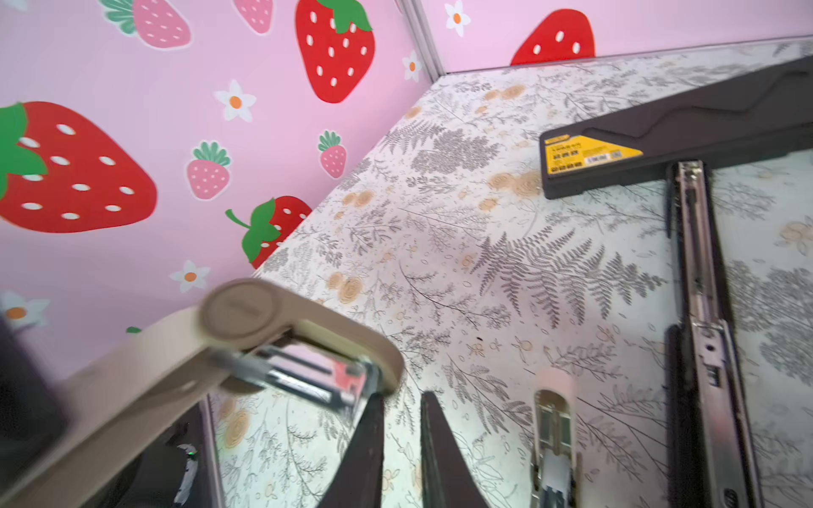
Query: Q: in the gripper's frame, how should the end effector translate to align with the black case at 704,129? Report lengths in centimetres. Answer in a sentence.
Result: Centering the claw on the black case at 704,129 means moving it 27.3cm right and 6.1cm up.
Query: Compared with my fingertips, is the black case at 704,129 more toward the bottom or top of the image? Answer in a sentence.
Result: The black case at 704,129 is closer to the top edge than the fingertips.
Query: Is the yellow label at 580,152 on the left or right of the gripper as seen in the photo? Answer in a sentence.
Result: With the gripper as reference, the yellow label at 580,152 sits to the right.
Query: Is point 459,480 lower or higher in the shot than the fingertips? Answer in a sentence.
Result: In the shot, point 459,480 appears lower than the fingertips.
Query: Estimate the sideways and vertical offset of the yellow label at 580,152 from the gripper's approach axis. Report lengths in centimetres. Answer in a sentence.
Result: To center the yellow label at 580,152 on the tool axis, the gripper moves 19.4cm right and 3.5cm up.
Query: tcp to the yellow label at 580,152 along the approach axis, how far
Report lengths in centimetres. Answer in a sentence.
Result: Along where the gripper points, the separation between its tips and the yellow label at 580,152 is 25.0cm.
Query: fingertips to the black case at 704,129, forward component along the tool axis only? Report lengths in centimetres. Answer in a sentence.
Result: Along the gripper's pointing direction, the black case at 704,129 lies ahead of the fingertips by 20.5cm.
